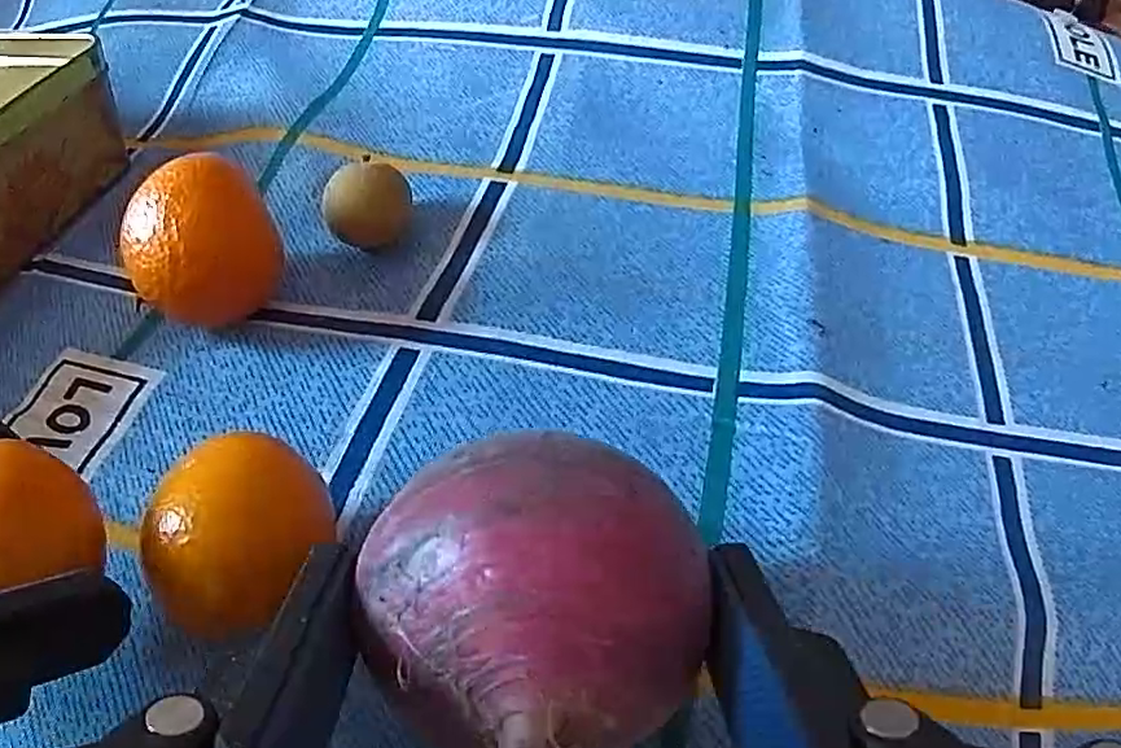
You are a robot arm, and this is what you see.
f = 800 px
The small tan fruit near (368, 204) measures 2.6cm across.
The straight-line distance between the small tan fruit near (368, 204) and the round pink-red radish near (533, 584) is 15.3cm.
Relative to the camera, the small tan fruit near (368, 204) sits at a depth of 22.1cm.
